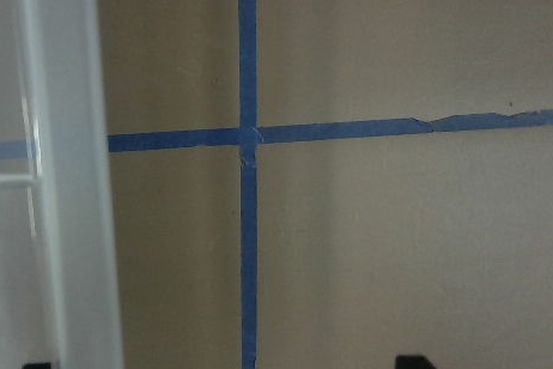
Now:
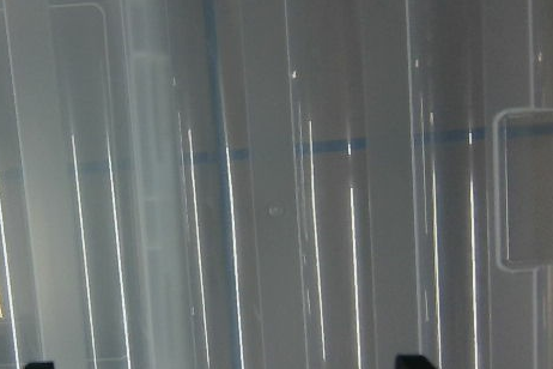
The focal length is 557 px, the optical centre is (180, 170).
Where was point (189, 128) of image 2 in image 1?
out of view
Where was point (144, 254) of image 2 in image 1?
out of view
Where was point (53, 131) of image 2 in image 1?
out of view
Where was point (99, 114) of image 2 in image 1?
out of view
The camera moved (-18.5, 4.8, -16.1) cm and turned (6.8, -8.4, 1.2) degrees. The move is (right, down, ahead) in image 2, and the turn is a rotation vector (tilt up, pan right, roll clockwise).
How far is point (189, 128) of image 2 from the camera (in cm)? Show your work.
In image 1: out of view, so can't triangulate
Depth ≈ 47.1 cm
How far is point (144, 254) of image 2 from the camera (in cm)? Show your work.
In image 1: out of view, so can't triangulate
Depth ≈ 48.0 cm
